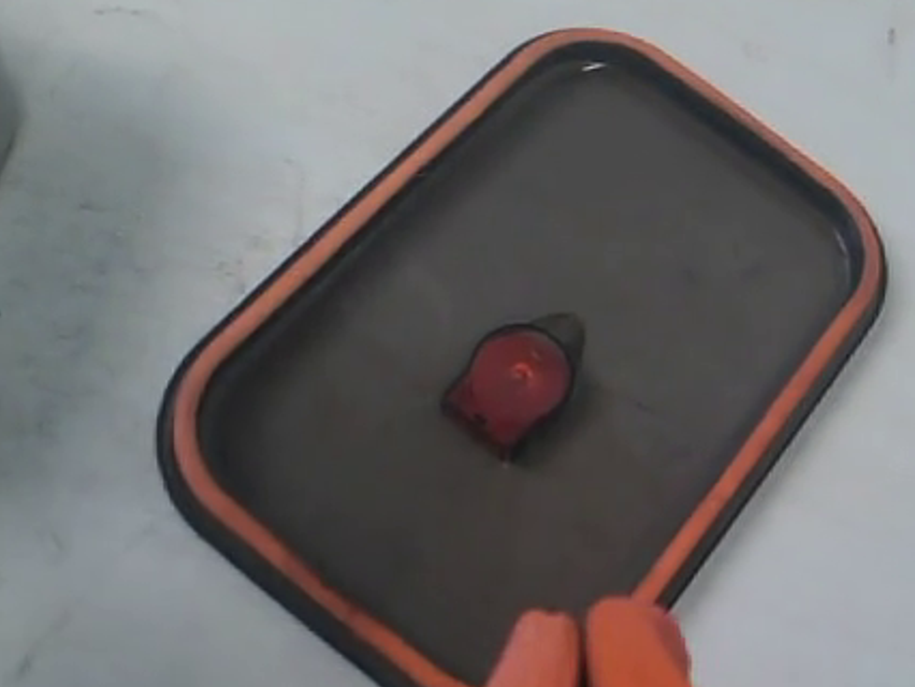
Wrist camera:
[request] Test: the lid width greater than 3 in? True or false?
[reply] true
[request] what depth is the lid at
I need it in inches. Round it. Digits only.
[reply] 13
